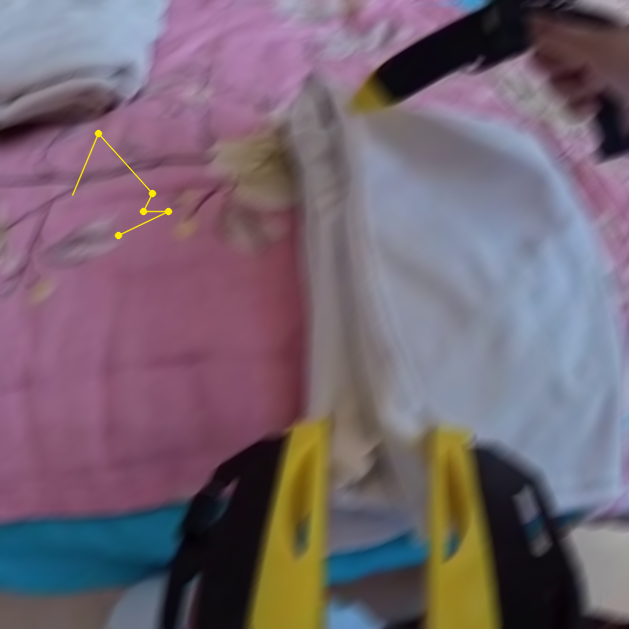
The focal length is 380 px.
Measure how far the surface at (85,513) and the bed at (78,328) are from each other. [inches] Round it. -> 4
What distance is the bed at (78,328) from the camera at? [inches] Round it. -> 8
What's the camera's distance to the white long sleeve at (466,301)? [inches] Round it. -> 8
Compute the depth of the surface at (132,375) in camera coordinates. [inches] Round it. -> 7
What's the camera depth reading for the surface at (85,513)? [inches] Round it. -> 7
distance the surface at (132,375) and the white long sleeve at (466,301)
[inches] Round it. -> 7
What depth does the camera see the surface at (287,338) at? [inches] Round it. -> 8
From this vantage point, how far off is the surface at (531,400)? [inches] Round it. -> 7
